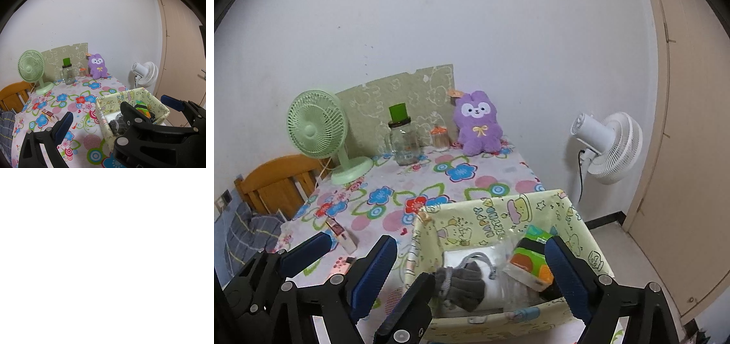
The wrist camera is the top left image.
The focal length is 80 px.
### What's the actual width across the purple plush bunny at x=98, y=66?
121 millimeters

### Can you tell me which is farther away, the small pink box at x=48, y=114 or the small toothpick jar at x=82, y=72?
the small toothpick jar

